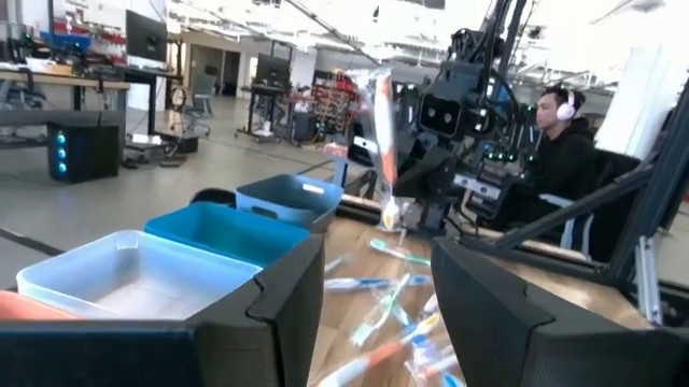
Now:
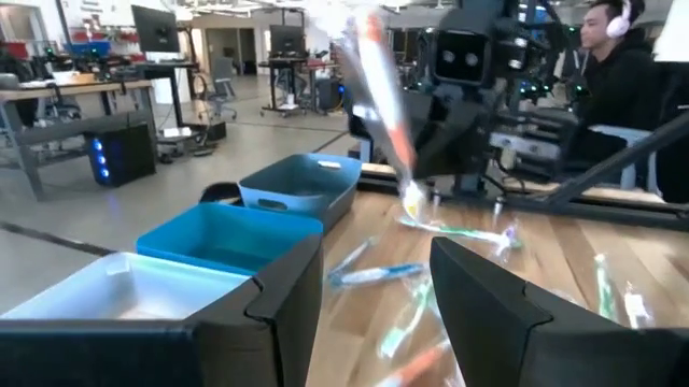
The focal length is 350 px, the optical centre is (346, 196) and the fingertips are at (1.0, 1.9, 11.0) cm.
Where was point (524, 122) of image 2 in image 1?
[480, 169]
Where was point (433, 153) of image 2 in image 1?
[410, 178]
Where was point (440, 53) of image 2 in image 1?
[426, 109]
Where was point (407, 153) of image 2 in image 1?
[392, 175]
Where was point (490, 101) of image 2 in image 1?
[458, 151]
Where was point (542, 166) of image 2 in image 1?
[487, 204]
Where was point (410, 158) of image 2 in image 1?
[393, 179]
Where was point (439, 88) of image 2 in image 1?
[422, 134]
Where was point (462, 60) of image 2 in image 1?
[441, 117]
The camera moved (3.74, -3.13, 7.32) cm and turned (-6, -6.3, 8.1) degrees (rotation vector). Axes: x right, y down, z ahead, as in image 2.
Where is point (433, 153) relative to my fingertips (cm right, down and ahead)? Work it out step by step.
Match in image 1: (410, 178)
Lens distortion: small
With the camera's turn undone = (410, 178) rotated by (6, 6.3, -8.1) degrees = (446, 128)
Parallax in y = 128 − 153 = -25 px
Pixels from centre = 128 − 196 = -68 px
Depth = (focal length × move down − pixels from centre × move ahead) ÷ parallax = (350 × (-3.13) − (-68) × 7.32) ÷ (-25) = (-1095.5 − (-497.76)) ÷ (-25) = -597.74 ÷ (-25) = 23.9 cm
Right of the camera = (x − centre x) × depth ÷ focal length = (433 − 346) × 23.9 ÷ 350 = 5.9 cm
Down from the camera = (y − centre y) × depth ÷ focal length = (153 − 196) × 23.9 ÷ 350 = -2.9 cm
From the fingertips = (right, down, depth) − fingertips = (5.9, -2.9, 23.9) − (1.0, 1.9, 11.0) = (4.9, -4.8, 12.9) cm
Between the fingers? no
